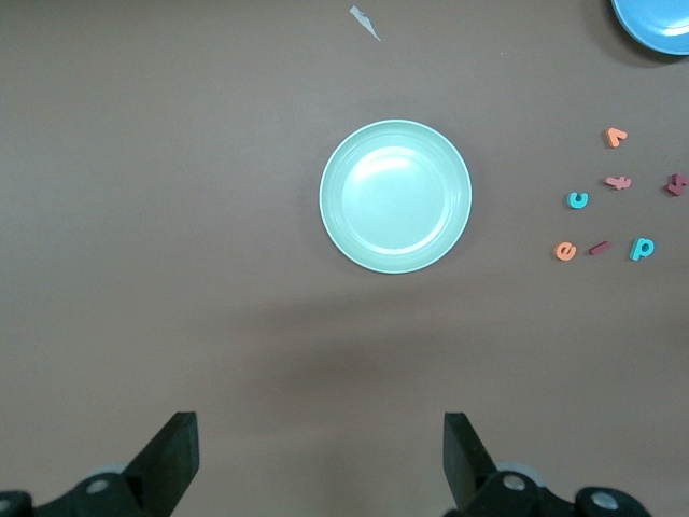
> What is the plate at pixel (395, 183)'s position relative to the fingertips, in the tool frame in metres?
right 0.073 / up 0.133 / forward 0.407
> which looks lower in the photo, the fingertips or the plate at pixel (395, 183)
the fingertips
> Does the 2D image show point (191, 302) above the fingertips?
yes
